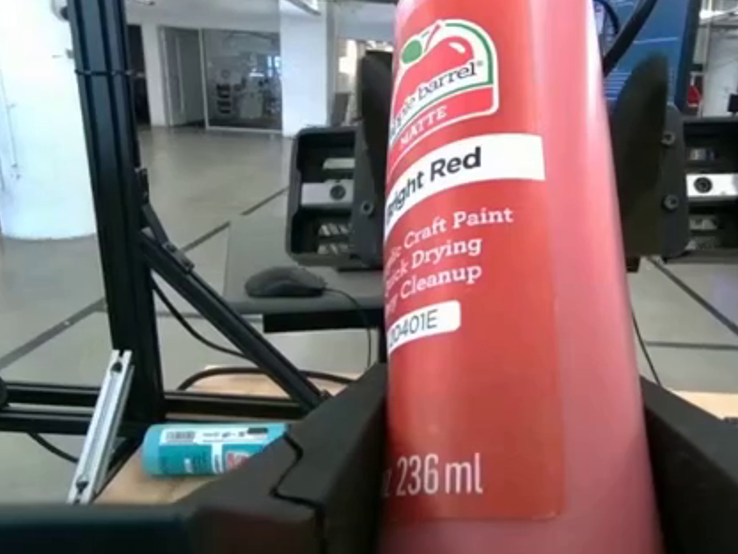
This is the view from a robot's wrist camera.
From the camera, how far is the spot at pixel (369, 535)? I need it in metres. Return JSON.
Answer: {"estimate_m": 0.08}
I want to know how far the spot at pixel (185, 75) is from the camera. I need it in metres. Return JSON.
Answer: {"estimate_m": 6.15}
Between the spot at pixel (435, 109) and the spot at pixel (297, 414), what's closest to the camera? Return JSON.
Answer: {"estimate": "spot at pixel (435, 109)"}
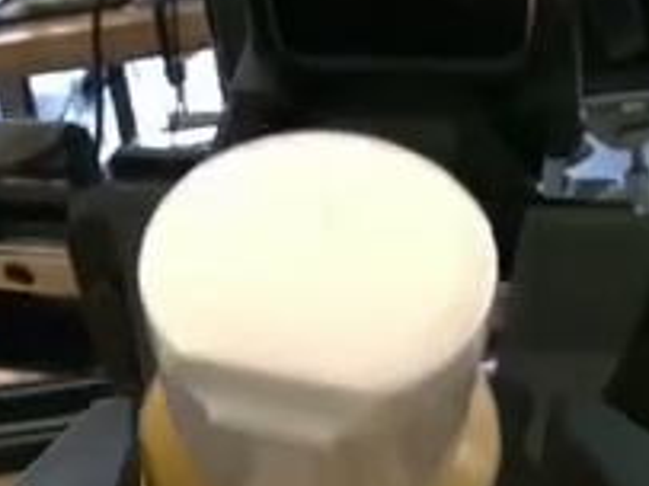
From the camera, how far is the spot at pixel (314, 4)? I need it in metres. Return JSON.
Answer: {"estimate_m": 0.17}
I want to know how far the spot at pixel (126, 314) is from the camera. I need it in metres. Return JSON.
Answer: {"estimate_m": 0.17}
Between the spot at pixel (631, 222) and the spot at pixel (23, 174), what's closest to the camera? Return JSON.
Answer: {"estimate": "spot at pixel (631, 222)"}
